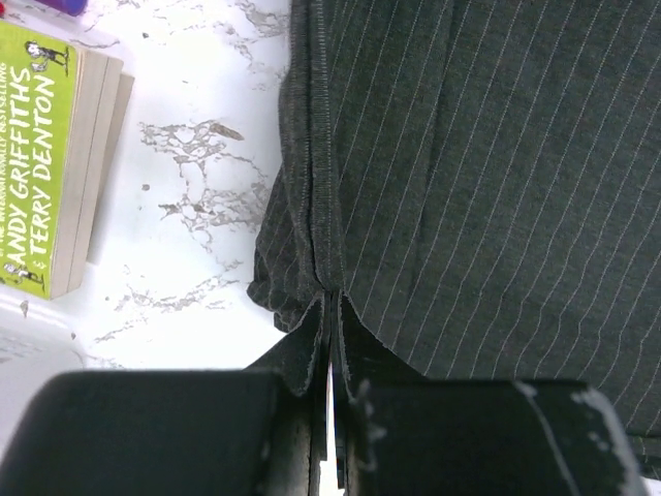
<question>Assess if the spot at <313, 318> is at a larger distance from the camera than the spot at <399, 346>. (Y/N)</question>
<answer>N</answer>
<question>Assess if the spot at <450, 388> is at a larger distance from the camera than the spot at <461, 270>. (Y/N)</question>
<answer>N</answer>
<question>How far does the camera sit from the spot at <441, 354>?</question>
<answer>23.6 cm</answer>
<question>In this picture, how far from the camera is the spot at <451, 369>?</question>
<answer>23.6 cm</answer>
